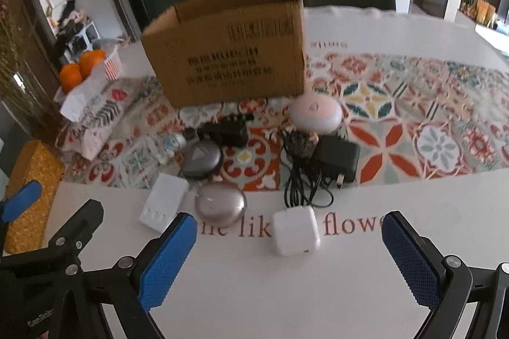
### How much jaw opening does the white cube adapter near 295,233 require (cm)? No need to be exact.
4 cm

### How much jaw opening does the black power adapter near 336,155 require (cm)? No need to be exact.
5 cm

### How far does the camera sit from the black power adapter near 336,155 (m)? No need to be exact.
0.25 m

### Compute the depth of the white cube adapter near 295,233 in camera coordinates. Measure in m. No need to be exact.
0.20 m

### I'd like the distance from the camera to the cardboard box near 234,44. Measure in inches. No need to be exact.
11 in

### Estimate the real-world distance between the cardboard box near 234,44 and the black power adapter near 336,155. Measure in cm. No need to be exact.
19 cm

